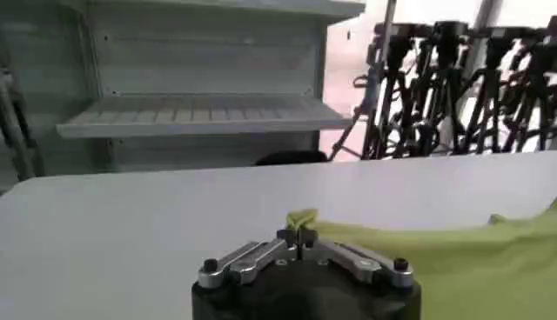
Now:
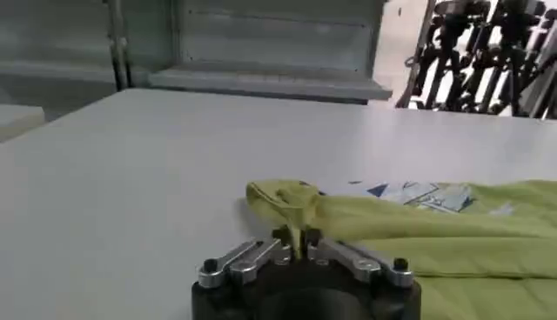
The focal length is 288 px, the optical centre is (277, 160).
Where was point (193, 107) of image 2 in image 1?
[131, 211]
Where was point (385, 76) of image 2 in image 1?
[337, 97]
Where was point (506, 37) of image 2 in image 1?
[443, 56]
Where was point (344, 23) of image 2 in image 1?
[288, 45]
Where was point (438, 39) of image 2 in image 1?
[384, 60]
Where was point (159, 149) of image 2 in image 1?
out of view
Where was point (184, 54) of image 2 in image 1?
[103, 88]
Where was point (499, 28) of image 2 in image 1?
[435, 47]
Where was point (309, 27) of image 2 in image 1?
[251, 51]
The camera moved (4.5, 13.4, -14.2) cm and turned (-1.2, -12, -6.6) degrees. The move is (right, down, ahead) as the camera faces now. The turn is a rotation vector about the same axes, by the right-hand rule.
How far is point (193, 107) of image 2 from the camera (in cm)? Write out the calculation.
Same point in image 1: (131, 211)
Lens distortion: small
Without the rotation = (131, 211) rotated by (1.2, 12, 6.6) degrees = (197, 189)
Shift in y = 189 − 107 = 82 px
Pixels from centre = 189 − 160 = 29 px
Depth = (focal length × move down − pixels from centre × move ahead) / shift = (288 × 13.4 − 29 × (-14.2)) / 82 = (3859.2 − (-411.8)) / 82 = 4271 / 82 = 52.1 cm
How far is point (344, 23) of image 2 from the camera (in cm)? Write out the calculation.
Same point in image 1: (288, 45)
Lens distortion: small
Without the rotation = (288, 45) rotated by (1.2, 12, 6.6) degrees = (364, 39)
Shift in x = 364 − 344 = 20 px
Pixels from centre = 364 − 277 = 87 px
Depth = (focal length × move right − pixels from centre × move ahead) / shift = (288 × 4.5 − 87 × (-14.2)) / 20 = (1296 − (-1235.4)) / 20 = 2531.4 / 20 = 126.6 cm
